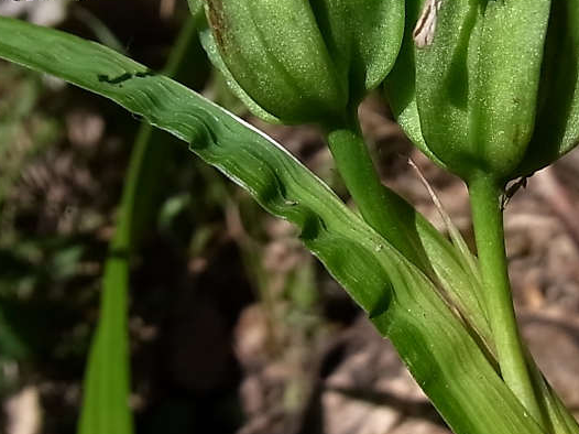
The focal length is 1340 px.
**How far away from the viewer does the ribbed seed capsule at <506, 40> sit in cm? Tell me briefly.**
About 10.3 cm.

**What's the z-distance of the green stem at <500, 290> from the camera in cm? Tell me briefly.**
About 10.9 cm from the camera.

